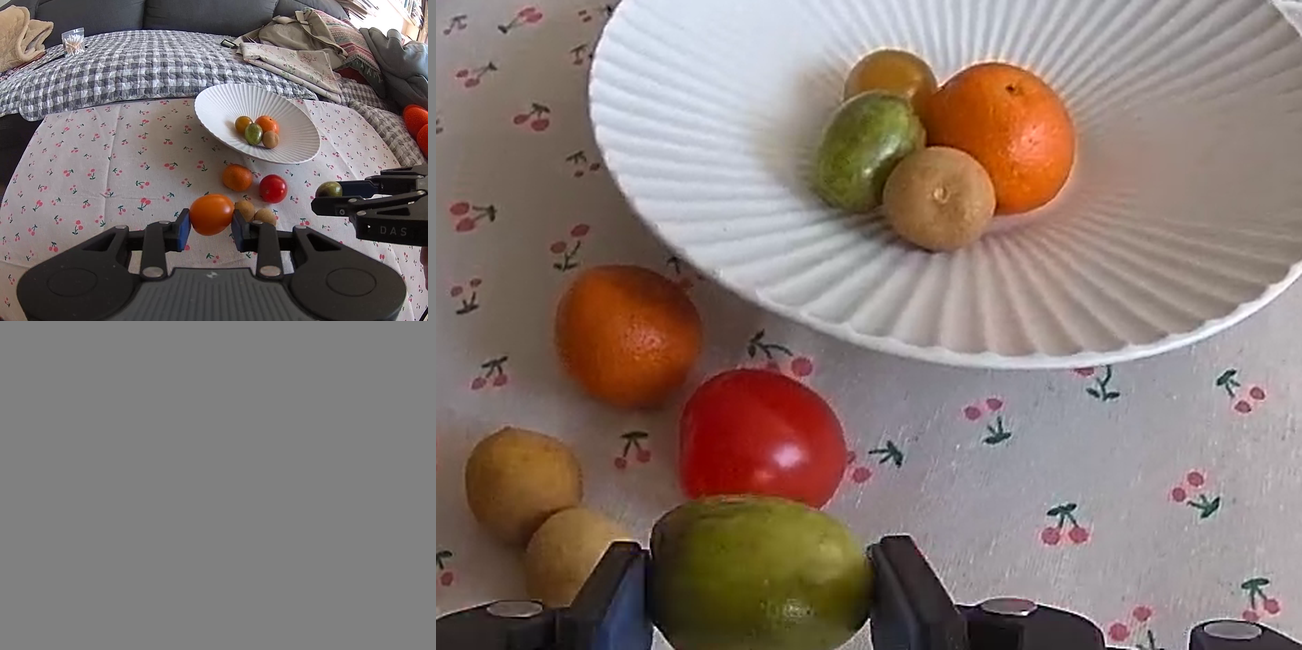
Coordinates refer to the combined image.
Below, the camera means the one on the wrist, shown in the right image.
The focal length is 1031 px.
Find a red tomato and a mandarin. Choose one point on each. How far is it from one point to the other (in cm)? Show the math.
Red tomato: at (765, 436), depth ~ 22.5 cm
Mandarin: at (1006, 137), depth ~ 26.6 cm
Offset across the image ~ 9.8 cm
Depth offset = 26.6 - 22.5 = 4.1 cm
Distance = sqrt(offset across the image**2 + depth offset**2) = sqrt(9.8**2 + 4.1**2) = 10.6 cm
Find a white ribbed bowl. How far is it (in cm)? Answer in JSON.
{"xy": [1178, 27], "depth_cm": 30.6}
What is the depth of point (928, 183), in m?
0.255
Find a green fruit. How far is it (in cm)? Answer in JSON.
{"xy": [760, 581], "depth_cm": 12.9}
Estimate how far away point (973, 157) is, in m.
0.269
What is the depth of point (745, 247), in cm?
24.8
